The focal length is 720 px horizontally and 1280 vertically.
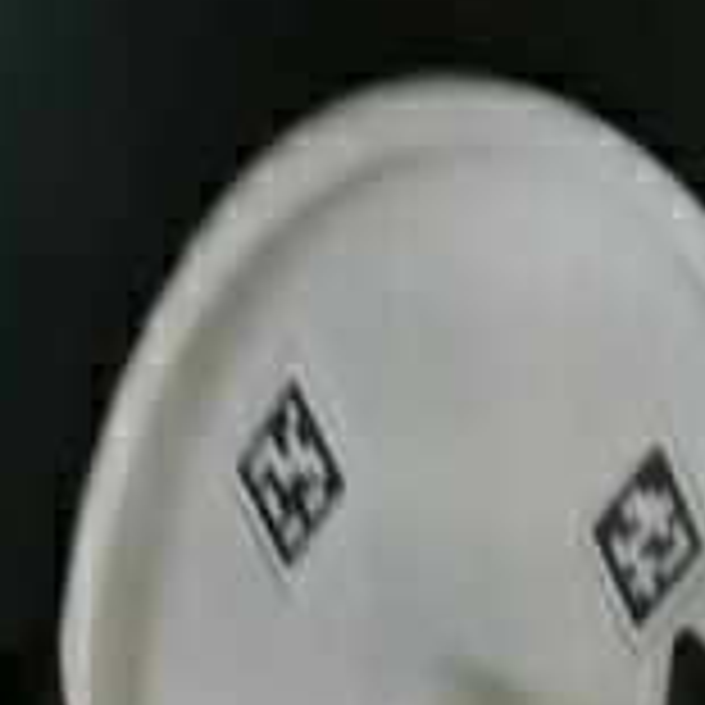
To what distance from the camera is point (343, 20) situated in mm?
166

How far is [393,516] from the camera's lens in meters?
0.183

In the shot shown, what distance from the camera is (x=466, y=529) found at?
0.183 meters

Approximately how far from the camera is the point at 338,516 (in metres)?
0.184

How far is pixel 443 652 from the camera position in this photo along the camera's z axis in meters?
0.190

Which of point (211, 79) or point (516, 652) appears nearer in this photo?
point (211, 79)

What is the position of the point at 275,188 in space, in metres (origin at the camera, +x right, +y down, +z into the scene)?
(-0.017, -0.021, 0.158)

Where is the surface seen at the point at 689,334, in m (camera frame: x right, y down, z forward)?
(0.077, -0.002, 0.170)

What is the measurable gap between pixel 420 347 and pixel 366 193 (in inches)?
1.01

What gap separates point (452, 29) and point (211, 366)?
7.4cm

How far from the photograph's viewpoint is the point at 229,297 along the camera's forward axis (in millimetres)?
171

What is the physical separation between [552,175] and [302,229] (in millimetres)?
58

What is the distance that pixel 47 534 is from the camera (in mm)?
186

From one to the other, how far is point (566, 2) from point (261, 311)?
82mm

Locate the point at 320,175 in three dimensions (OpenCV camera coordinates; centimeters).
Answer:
(-0.7, -2.2, 15.7)

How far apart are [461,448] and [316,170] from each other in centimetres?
5.5

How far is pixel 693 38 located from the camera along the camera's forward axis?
168 millimetres

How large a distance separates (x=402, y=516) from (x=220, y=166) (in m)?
0.067

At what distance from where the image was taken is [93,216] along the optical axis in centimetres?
17.3
